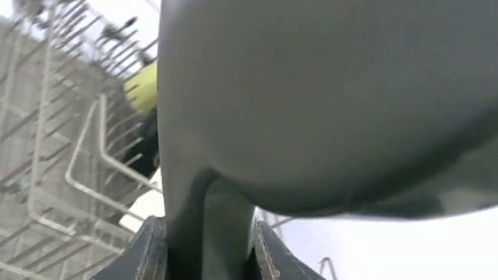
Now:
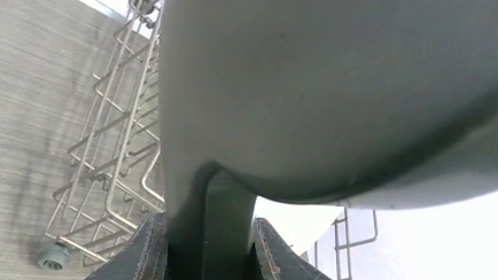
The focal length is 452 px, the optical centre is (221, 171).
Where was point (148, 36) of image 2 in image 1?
[41, 37]
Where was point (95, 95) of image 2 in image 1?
out of view
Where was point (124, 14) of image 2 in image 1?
[10, 16]
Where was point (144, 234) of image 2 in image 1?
on the gripper
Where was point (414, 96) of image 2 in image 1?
moved
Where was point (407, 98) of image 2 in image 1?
moved
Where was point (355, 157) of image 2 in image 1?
moved
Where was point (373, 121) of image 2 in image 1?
moved
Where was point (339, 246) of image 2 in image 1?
hidden
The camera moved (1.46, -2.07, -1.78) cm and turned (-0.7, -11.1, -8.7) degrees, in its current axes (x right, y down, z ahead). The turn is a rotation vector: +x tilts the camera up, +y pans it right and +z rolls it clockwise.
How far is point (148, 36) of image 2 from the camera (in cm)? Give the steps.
In image 1: (41, 37)
Lens distortion: small
With the camera's turn undone = (41, 37) rotated by (0.7, 11.1, 8.7) degrees = (157, 20)
Shift in y = 20 - 36 = -16 px
Pixels from centre = 20 - 171 = -151 px
Depth = (focal length * move down - pixels from centre * move ahead) / shift = (452 * (-2.07) - (-151) * (-1.78)) / (-16) = (-935.64 - 268.78) / (-16) = -1204.42 / (-16) = 75.3 cm
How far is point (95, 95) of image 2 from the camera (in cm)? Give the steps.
In image 1: out of view, so can't triangulate
Depth by eye ≈ 62.9 cm
